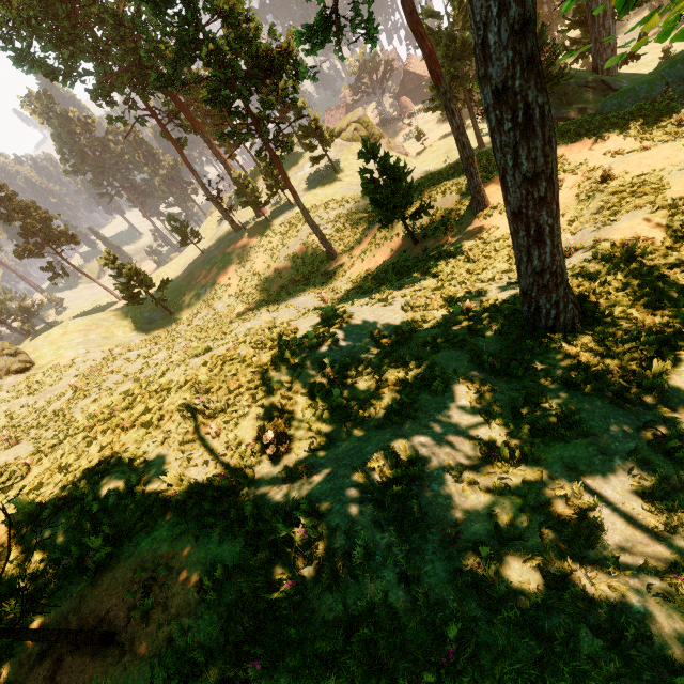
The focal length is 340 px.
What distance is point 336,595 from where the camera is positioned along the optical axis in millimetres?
4602

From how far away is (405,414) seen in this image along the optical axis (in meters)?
6.87

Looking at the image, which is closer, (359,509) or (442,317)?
(359,509)

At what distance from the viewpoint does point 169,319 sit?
124 feet

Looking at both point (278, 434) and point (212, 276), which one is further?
point (212, 276)

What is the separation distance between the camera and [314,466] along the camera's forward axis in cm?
630

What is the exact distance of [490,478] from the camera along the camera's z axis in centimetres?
569

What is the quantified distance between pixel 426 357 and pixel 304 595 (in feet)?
18.1

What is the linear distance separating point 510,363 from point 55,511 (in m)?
10.3

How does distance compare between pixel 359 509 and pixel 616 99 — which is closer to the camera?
pixel 359 509

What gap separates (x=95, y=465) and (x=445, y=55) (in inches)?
1588

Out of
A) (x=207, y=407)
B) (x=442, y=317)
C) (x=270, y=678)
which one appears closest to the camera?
(x=270, y=678)

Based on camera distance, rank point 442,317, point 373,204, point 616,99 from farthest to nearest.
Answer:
1. point 616,99
2. point 373,204
3. point 442,317

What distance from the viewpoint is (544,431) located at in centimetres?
614

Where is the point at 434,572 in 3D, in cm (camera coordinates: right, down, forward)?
(126, 313, 464)

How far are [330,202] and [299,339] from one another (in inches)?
1223

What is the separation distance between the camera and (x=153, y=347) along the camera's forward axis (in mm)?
27688

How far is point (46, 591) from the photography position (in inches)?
231

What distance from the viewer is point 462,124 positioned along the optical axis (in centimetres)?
1459

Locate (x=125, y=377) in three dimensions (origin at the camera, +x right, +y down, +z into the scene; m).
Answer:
(-12.95, 2.14, 20.47)

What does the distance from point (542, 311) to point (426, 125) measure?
7812 centimetres

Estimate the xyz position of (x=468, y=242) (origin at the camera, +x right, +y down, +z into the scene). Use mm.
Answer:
(5838, -4607, 15766)

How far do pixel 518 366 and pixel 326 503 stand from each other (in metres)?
5.23
